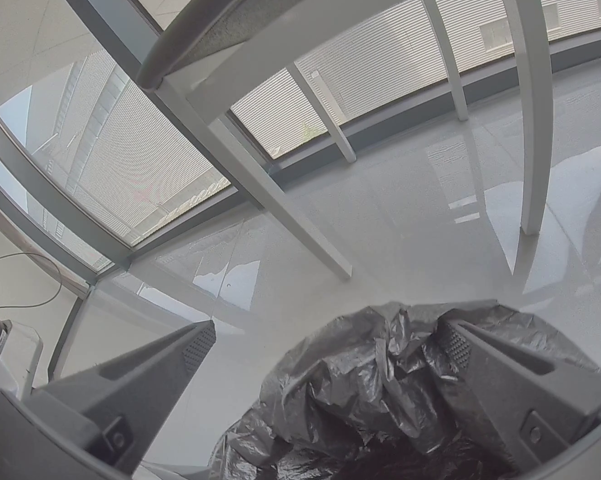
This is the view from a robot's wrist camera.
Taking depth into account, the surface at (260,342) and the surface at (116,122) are 0.946 m apart.
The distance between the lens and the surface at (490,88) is 0.415 m.
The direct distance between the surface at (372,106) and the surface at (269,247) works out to 0.497 m.
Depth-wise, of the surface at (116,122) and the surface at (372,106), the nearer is the surface at (372,106).
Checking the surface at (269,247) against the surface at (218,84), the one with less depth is the surface at (218,84).
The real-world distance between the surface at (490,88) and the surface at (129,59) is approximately 0.938 m.
